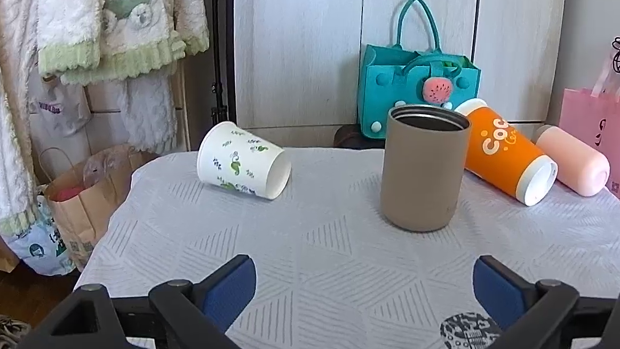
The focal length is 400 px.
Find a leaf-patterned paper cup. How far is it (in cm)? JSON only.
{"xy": [242, 161], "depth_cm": 37.6}
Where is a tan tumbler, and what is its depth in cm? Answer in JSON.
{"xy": [423, 168], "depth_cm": 33.4}
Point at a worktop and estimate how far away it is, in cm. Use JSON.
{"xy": [333, 265], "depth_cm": 31.5}
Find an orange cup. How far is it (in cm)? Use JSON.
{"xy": [509, 157], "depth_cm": 41.9}
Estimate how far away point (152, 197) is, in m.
0.38
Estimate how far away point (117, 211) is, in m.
0.34
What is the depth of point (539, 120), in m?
1.31
